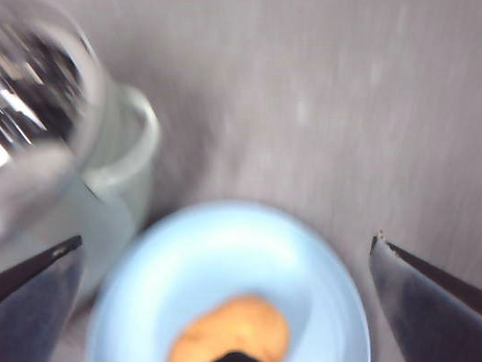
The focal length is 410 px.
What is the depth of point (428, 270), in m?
0.106
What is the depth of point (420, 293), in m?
0.103
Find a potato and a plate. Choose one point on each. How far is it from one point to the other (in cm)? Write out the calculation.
Potato: pixel (236, 334), depth ≈ 25.5 cm
Plate: pixel (231, 252), depth ≈ 33.8 cm
Offset across the image ≈ 3.4 cm
Depth offset = 33.8 − 25.5 = 8.3 cm
Distance = √(offset across the image² + depth offset²) = √(3.4² + 8.3²) = 9.0 cm
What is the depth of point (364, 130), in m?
0.387
